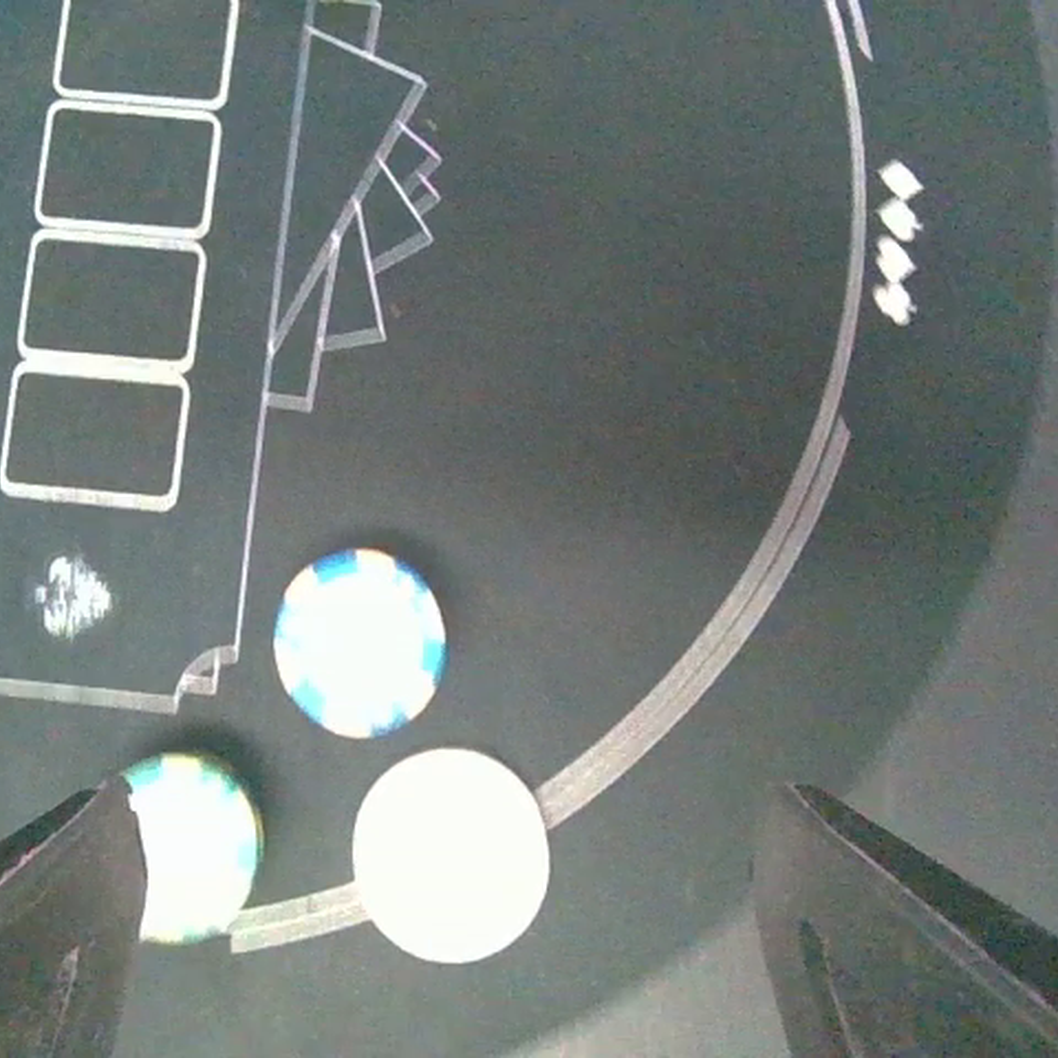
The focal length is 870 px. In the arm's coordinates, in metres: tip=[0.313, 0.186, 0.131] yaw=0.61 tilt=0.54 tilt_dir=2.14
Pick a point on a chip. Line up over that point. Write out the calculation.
Chip: at (360, 638)
Where the gripper would land: (435, 709)
Error right in the picture ≈ -0.018 m
Error up in the picture ≈ 0.018 m
Picture right, in the arm's axes = (cos(yaw), sin(yaw)) = (cos(0.61), sin(0.61)) = (0.820, 0.573)
Picture up, in the arm's axes = (-sin(yaw), cos(yaw)) = (-0.573, 0.820)
Move = error right * picture right + error up * picture up = -0.018 * (0.820, 0.573) + 0.018 * (-0.573, 0.820) = (-0.025, 0.004) m
Target = tip + move = (0.313, 0.186) + (-0.025, 0.004) = (0.288, 0.190) m
Distance to move = sqrt((-0.025)^2 + 0.004^2) = 0.025 m
Lined up to begin with (within 0.02 m)? 0.025 >= 0.02, so no
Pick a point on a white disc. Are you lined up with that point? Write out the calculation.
White disc: at (448, 827)
Where the gripper would land: (435, 709)
Error right in the picture ≈ 0.003 m
Error up in the picture ≈ -0.028 m
Picture right, in the arm's axes = (cos(yaw), sin(yaw)) = (cos(0.61), sin(0.61)) = (0.820, 0.573)
Picture up, in the arm's axes = (-sin(yaw), cos(yaw)) = (-0.573, 0.820)
Move = error right * picture right + error up * picture up = 0.003 * (0.820, 0.573) + (-0.028) * (-0.573, 0.820) = (0.019, -0.021) m
Target = tip + move = (0.313, 0.186) + (0.019, -0.021) = (0.332, 0.165) m
Distance to move = sqrt(0.019^2 + (-0.021)^2) = 0.028 m
Lined up (within 0.02 m)? 0.028 >= 0.02, so no
